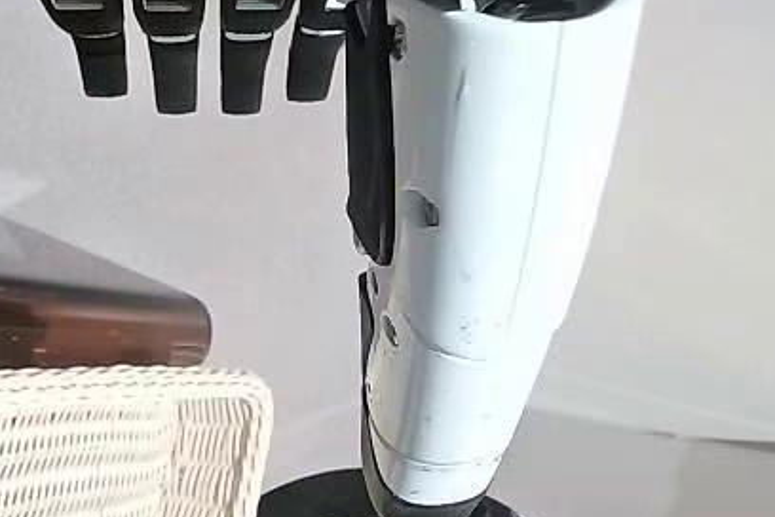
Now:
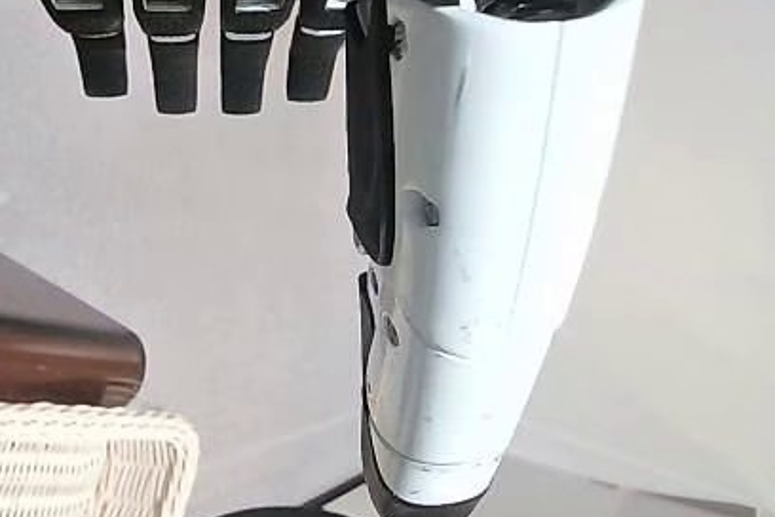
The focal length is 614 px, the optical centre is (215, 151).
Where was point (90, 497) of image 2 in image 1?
[166, 462]
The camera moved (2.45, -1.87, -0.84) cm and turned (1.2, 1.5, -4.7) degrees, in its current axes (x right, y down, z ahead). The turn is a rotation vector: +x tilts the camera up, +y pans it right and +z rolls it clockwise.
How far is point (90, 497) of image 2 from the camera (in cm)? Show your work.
In image 1: (166, 462)
Lens distortion: small
Without the rotation = (166, 462) rotated by (-1.2, -1.5, 4.7) degrees = (123, 473)
Shift in x = 123 − 90 = 33 px
Pixels from centre = 123 − 215 = -92 px
Depth = (focal length × move right − pixels from centre × move ahead) ÷ shift = (614 × 2.45 − (-92) × (-0.84)) ÷ 33 = (1504.3 − 77.28) ÷ 33 = 1427.02 ÷ 33 = 43.2 cm
